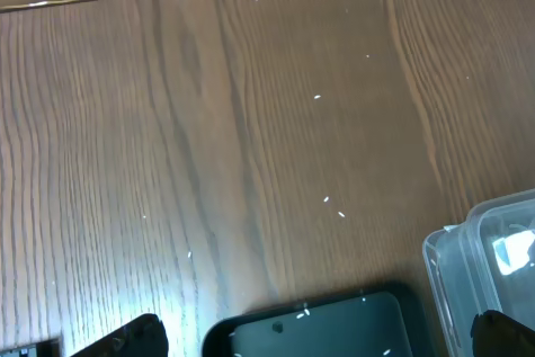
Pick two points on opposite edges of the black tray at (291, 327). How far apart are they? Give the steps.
Real size: about 20.2 cm
Edges: (204, 344), (428, 344)
Size in the image = 428 - 204 = 224 px
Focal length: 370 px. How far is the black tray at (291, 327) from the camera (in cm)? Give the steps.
Depth = focal length * real size / size in the image = 370 * 20.2 / 224 = 33.4 cm
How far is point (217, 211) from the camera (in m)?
0.351
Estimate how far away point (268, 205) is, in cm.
35.6
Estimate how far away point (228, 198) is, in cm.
35.5
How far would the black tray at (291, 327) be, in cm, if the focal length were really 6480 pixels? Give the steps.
Depth = focal length * real size / size in the image = 6480 * 20.2 / 224 = 584.4 cm
